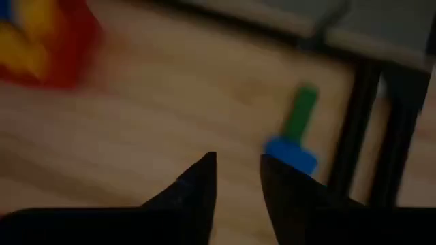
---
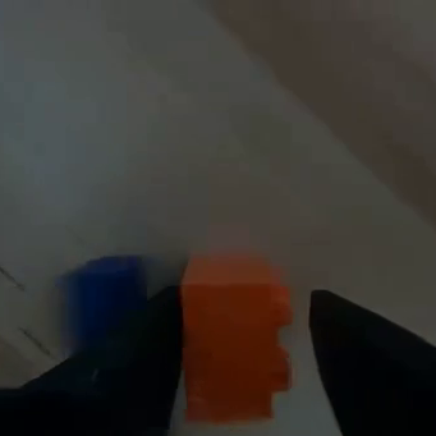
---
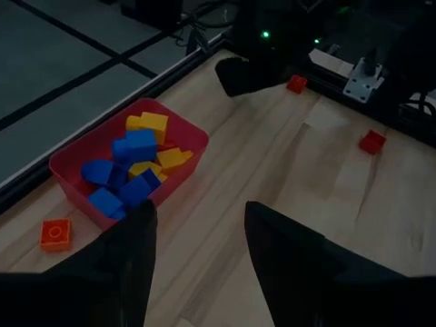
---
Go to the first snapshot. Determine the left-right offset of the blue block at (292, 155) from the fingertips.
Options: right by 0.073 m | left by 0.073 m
right by 0.073 m
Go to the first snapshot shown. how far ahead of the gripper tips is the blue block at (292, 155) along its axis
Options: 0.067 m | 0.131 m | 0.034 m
0.131 m
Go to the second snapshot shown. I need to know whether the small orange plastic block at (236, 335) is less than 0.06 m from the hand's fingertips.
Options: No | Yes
Yes
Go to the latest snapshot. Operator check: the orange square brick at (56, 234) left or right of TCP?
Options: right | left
left
